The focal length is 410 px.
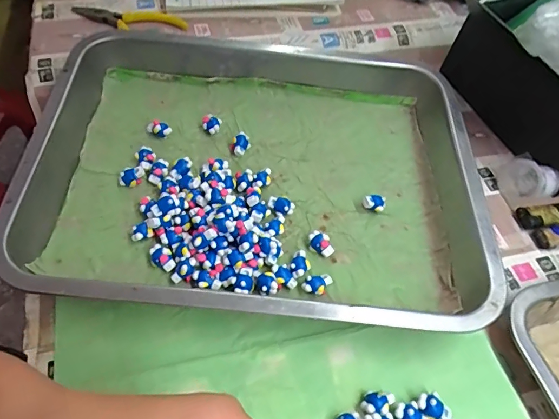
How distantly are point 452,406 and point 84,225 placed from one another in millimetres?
298

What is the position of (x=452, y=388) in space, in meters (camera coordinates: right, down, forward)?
(0.118, 0.123, 0.296)

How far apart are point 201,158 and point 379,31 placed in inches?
10.20

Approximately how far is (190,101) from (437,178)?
241 millimetres

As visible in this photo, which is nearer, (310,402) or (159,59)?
(310,402)

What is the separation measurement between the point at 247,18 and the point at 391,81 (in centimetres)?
17.5

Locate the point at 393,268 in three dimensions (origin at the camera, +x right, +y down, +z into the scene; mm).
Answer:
(89, 47, 336)

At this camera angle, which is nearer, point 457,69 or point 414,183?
point 414,183

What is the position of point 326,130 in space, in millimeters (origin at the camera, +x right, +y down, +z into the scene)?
(44, -77, 403)

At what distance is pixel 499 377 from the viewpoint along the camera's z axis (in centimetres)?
30.5

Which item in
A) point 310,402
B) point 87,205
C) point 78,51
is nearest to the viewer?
point 310,402

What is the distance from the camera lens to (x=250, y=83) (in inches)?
16.33

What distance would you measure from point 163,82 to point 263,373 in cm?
29.6

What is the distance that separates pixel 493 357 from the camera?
31.1cm

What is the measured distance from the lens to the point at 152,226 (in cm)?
31.4

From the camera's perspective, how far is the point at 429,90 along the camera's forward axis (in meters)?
0.403

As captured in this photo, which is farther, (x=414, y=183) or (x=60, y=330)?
(x=414, y=183)

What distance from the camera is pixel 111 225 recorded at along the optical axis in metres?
0.325

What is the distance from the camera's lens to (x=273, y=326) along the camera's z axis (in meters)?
0.302

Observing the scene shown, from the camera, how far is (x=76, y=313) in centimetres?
28.4

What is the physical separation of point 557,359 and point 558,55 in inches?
9.15

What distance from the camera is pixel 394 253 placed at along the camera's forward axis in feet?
1.132

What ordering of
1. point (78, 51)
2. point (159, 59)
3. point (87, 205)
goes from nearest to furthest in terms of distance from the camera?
point (87, 205), point (78, 51), point (159, 59)
